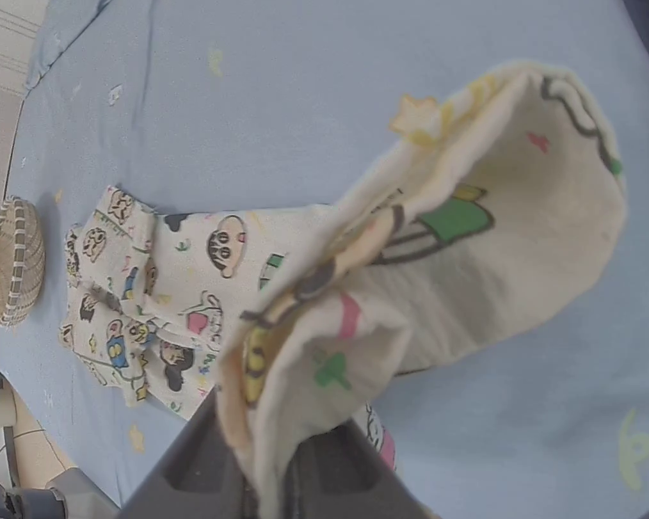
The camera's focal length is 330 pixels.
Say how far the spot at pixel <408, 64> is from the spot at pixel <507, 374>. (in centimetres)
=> Estimated: 20.4 cm.
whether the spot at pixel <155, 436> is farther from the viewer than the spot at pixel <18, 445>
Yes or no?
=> no
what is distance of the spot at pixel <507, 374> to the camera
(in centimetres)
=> Close to 18.0 cm.
